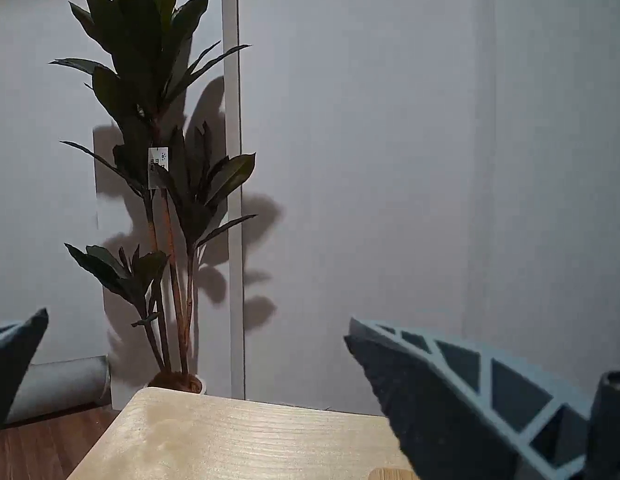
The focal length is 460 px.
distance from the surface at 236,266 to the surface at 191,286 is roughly 0.21 m
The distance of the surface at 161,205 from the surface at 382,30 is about 0.94 m.
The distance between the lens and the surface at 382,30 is 1.49 m.
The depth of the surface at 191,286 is 1.49 m.
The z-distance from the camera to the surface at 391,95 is 1.54 m.
